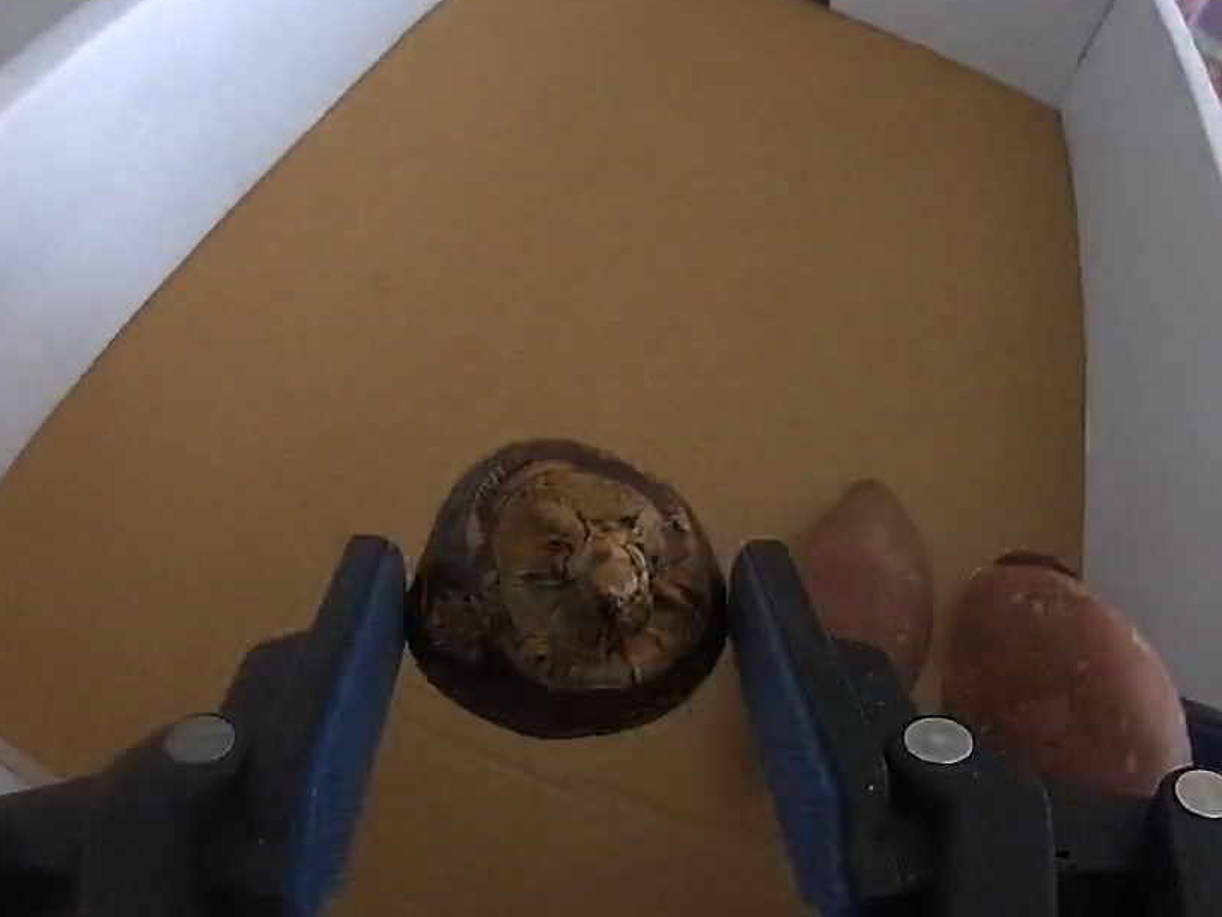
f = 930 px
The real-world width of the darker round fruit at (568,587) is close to 3.7 centimetres.
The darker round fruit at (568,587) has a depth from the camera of 10.0 centimetres.
